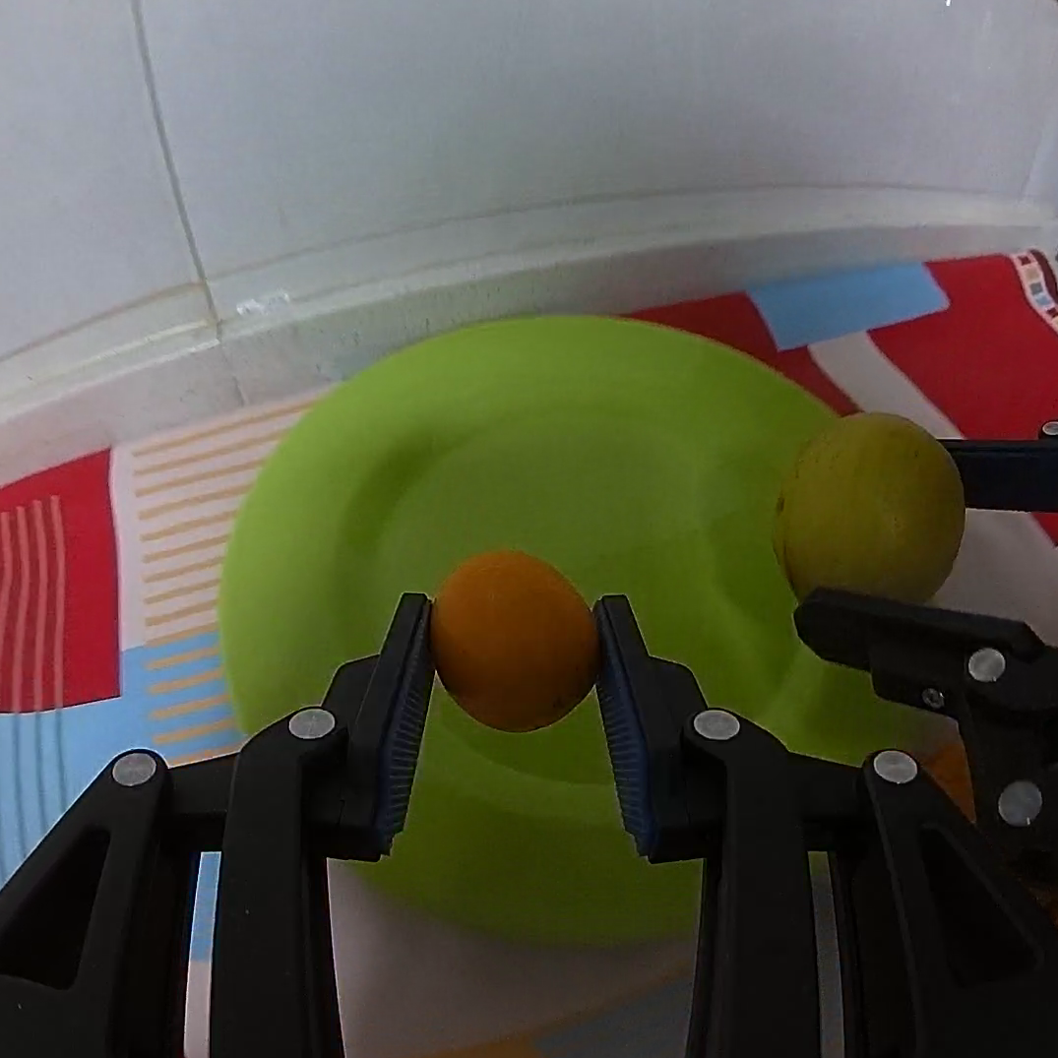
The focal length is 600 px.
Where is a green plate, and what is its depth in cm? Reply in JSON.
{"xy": [626, 453], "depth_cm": 20.9}
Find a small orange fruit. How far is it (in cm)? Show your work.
Position in the image: (517, 653)
Edge pixels: (448, 577), (576, 705)
Span in pixels = √((576 - 448)² + (705 - 577)²) = 181 px
True span ≈ 3.2 cm
Depth = focal length × true span / span in pixels = 600 × 3.2 / 181 = 10.6 cm
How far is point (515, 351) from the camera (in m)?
0.229
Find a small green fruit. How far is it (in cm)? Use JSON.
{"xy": [872, 502], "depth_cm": 10.6}
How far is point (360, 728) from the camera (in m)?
0.076
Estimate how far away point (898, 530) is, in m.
0.106
